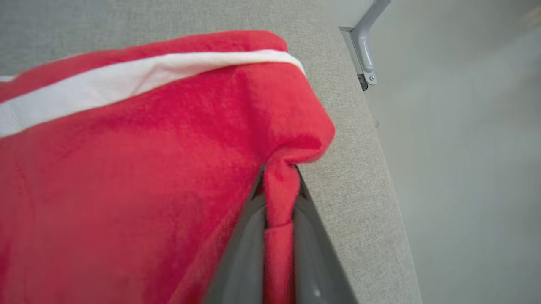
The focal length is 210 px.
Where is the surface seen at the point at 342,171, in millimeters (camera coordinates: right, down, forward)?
(64, 18, 185)

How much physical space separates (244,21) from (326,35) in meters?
0.093

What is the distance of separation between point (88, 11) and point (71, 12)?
0.011m

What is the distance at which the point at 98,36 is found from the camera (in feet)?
0.470

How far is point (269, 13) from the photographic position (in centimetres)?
20.4

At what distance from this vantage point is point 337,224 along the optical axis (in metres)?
0.169

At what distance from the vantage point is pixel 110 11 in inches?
5.94

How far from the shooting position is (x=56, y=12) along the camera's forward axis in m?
0.138

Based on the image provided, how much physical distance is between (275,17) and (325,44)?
0.195ft

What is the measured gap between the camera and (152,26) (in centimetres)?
15.9

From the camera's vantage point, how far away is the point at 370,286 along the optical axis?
16.9 cm

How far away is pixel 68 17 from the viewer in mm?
140

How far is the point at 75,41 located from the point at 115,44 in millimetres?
25

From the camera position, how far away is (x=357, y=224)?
0.177m

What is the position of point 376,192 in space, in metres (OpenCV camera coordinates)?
(0.098, 0.038, 0.193)

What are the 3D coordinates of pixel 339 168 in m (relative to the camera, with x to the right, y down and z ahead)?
(0.061, 0.015, 0.184)
